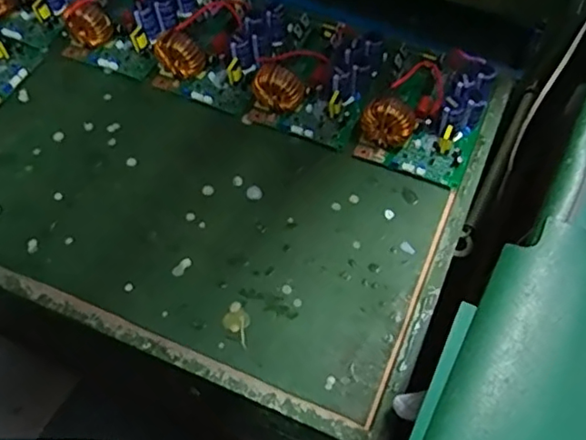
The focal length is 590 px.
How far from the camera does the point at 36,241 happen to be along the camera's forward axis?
0.701 m

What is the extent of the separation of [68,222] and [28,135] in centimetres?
15.4

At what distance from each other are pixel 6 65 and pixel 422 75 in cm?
58.0

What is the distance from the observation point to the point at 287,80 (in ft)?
2.430

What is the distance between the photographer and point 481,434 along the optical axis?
13.69 inches

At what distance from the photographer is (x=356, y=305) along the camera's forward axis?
0.652 meters

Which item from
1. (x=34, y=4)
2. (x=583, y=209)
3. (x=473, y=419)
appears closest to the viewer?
(x=473, y=419)

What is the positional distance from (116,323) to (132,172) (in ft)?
0.669

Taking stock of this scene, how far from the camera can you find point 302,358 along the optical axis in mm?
625

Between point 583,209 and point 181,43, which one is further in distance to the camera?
point 181,43

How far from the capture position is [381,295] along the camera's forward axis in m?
0.656

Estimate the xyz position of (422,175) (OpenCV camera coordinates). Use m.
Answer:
(0.161, -0.055, 0.728)

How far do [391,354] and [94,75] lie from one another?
55.6cm

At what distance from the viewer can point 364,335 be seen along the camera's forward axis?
0.634 m

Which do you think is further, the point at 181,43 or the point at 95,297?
the point at 181,43

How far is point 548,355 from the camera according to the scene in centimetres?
37.0

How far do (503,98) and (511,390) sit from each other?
52.1 cm

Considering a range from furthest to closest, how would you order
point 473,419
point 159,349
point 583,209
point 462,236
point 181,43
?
point 181,43, point 462,236, point 159,349, point 583,209, point 473,419

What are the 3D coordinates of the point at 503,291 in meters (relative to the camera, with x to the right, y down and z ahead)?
(0.142, 0.048, 0.393)

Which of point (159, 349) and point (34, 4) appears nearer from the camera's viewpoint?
point (159, 349)

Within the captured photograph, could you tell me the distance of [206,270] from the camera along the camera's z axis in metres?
0.680

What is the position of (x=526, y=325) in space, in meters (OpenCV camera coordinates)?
(0.152, 0.068, 0.380)

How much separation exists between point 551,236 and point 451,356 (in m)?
0.115
